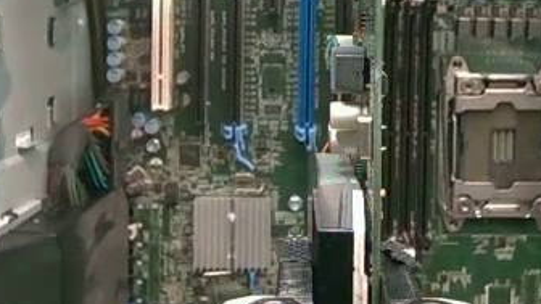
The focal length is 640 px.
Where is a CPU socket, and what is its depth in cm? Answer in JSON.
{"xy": [498, 127], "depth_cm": 37.0}
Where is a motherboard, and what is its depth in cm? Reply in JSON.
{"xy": [448, 31], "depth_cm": 36.9}
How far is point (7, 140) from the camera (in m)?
0.257
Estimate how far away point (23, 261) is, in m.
0.237
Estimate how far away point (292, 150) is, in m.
0.367
